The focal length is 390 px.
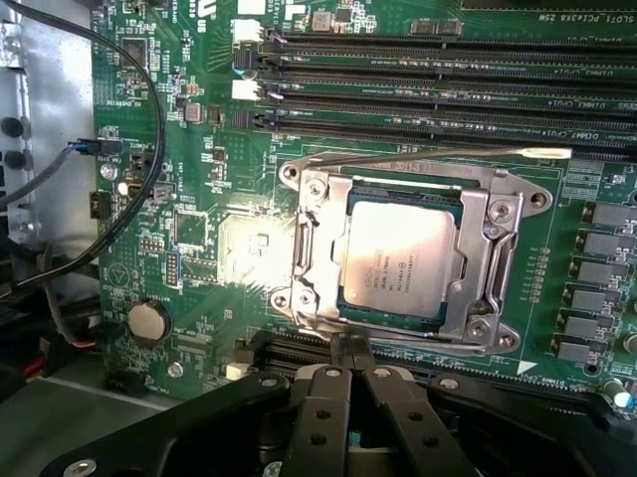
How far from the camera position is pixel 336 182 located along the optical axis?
0.151 m

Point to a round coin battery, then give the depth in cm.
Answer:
(150, 320), 18.7 cm

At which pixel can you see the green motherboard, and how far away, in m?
(188, 228), 0.178 m

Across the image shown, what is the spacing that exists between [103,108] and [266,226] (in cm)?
9.3

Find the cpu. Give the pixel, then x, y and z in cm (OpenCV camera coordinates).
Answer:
(398, 264), at (3.1, 0.8, 15.1)

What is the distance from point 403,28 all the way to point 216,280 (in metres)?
0.129

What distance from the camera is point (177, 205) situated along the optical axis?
17.7cm

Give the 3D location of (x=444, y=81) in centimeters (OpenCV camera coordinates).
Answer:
(4.5, -5.8, 14.0)

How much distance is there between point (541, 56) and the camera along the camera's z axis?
0.426 ft

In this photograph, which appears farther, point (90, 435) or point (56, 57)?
point (56, 57)

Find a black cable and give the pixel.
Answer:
(159, 129)

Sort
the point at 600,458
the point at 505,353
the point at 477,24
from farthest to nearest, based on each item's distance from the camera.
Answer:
1. the point at 505,353
2. the point at 477,24
3. the point at 600,458

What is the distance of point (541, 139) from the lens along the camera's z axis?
13.4cm

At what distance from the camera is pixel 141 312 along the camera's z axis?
188mm

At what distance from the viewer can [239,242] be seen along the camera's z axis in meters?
0.173

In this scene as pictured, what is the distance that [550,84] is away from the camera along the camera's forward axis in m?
0.132

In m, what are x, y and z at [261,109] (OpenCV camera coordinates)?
(-0.022, -0.052, 0.152)

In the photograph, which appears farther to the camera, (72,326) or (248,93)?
(72,326)

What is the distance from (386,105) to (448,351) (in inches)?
3.94

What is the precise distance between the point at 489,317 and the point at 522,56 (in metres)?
0.094

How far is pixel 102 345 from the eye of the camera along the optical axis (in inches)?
8.04
